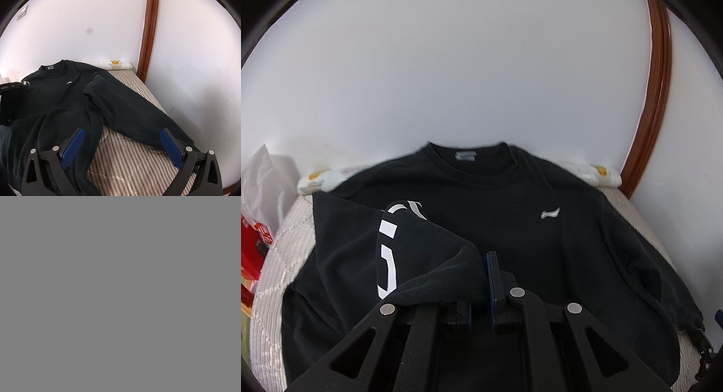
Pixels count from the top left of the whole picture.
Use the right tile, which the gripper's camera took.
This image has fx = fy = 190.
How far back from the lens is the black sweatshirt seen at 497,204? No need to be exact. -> 313mm
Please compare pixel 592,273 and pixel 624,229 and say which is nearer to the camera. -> pixel 592,273
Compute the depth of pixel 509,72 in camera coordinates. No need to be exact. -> 288mm
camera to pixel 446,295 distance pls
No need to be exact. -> 72mm
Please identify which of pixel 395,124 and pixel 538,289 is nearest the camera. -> pixel 538,289
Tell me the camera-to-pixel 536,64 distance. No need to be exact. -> 278mm
